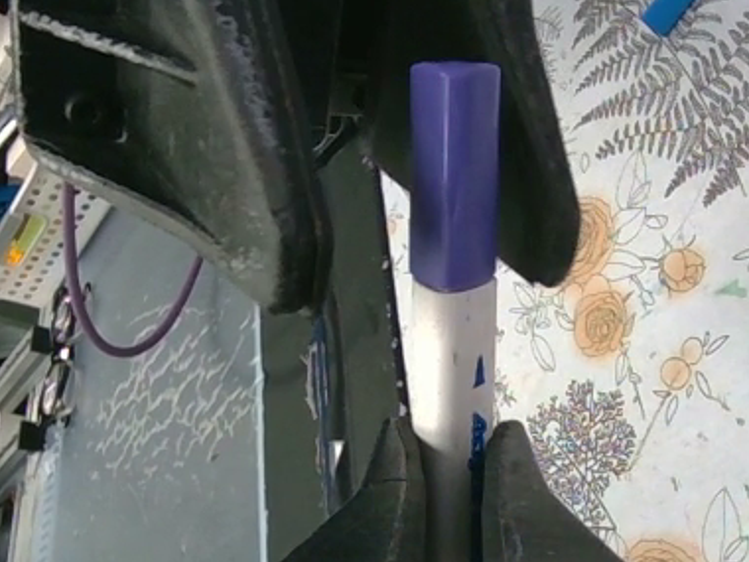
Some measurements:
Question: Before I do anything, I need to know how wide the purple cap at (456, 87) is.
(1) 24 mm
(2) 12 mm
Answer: (2)

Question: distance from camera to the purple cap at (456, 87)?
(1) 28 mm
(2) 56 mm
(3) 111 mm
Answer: (3)

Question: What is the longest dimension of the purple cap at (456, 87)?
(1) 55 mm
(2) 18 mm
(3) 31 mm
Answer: (3)

